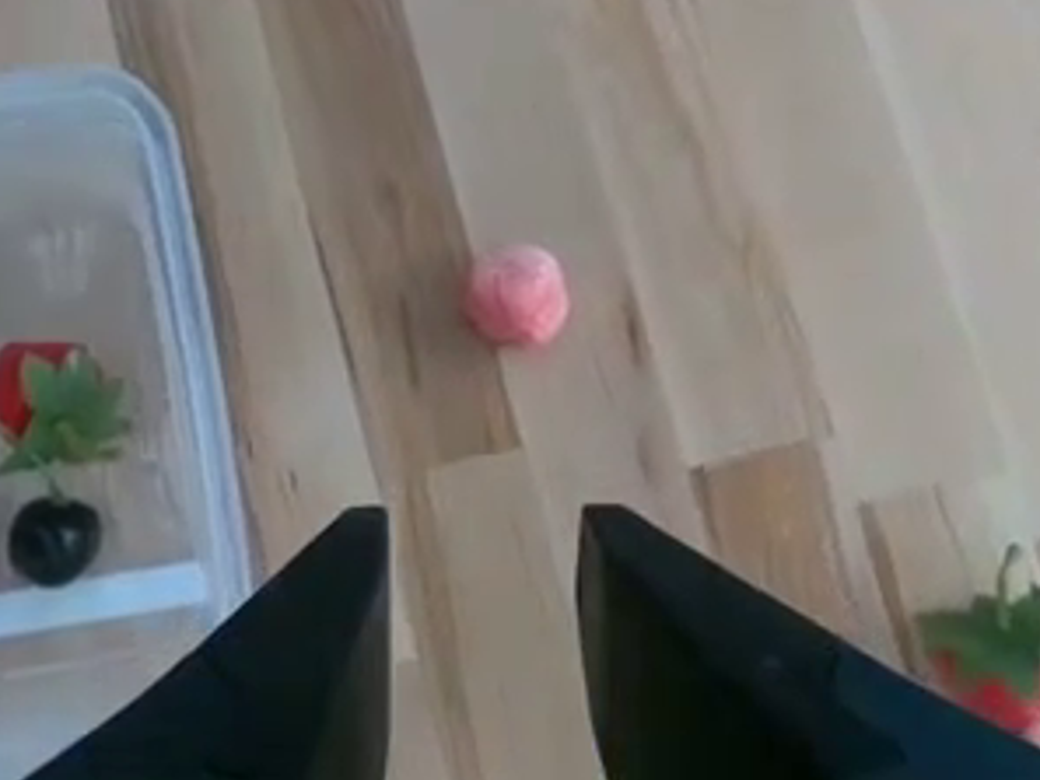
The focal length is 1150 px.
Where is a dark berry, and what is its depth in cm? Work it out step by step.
Location: (57, 540)
Endpoints: (8, 542), (99, 542)
Apparent size = 99 − 8 = 91 px
Actual size ≈ 2.5 cm
Depth = focal length × actual size ÷ apparent size = 1150 × 2.5 ÷ 91 = 31.6 cm
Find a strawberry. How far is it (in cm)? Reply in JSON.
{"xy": [47, 393], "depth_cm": 30.0}
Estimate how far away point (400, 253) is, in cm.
34.1
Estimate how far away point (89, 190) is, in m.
0.344
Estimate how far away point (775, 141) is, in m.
0.345
